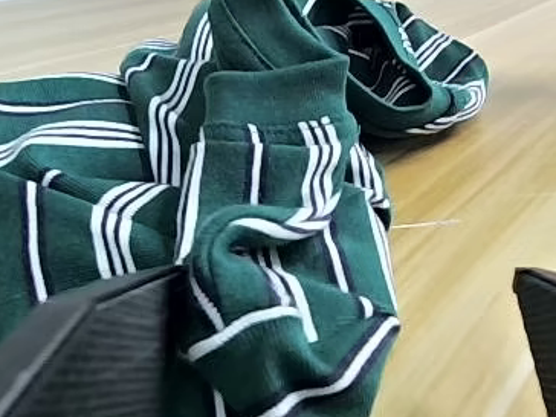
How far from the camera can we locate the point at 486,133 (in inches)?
9.32

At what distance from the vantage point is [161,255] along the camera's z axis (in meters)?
0.127

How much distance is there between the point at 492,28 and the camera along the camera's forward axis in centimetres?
42.4

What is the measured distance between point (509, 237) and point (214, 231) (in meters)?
0.118

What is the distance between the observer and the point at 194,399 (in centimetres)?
9.1

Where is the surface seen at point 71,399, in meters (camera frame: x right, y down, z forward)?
(-0.027, 0.025, 0.065)

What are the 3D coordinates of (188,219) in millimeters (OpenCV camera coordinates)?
(-21, 3, 115)

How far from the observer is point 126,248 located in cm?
12.8

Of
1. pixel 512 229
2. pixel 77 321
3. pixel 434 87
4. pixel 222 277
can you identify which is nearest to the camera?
pixel 77 321

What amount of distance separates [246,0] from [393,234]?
3.82 inches

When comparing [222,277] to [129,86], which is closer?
[222,277]

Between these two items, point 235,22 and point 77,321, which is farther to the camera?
point 235,22

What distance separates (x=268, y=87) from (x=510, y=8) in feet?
1.556

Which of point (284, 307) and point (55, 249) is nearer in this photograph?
point (284, 307)

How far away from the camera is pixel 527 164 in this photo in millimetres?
205

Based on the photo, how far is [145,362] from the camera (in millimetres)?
81

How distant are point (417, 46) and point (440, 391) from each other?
7.65 inches

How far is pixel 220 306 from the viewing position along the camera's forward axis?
9.1cm

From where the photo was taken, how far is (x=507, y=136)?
0.761 ft

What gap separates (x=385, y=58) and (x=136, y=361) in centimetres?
19.2

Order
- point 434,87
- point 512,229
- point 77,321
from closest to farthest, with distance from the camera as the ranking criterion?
point 77,321, point 512,229, point 434,87

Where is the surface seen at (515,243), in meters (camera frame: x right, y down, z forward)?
(0.087, 0.013, 0.160)

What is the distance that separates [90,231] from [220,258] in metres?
0.054
